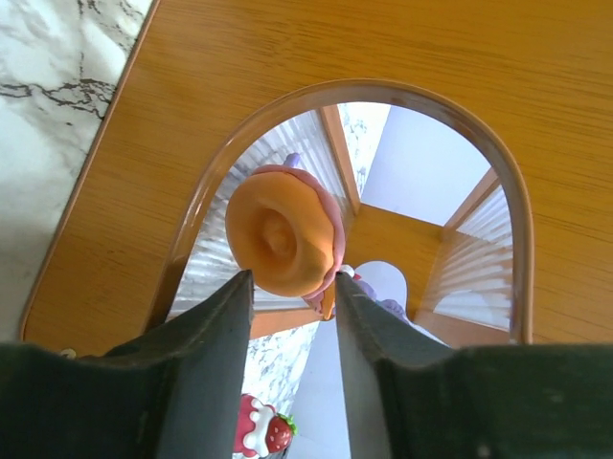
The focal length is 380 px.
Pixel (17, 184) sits 101 millimeters from the camera.
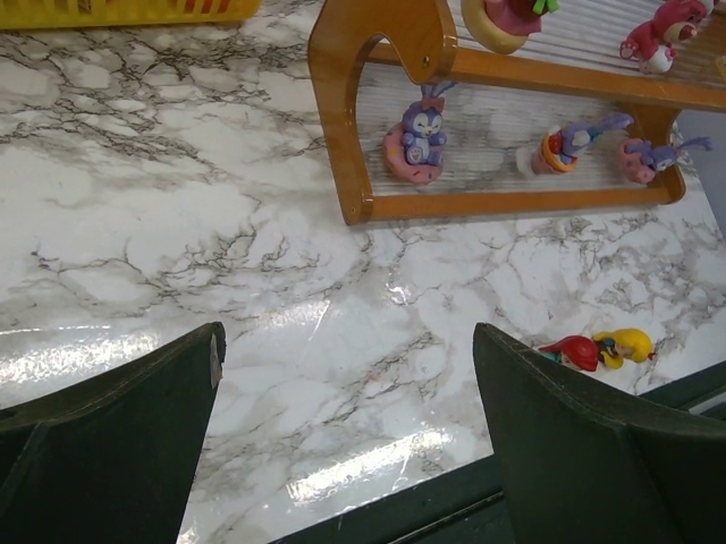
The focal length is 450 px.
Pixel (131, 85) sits 346 millimeters from the camera.
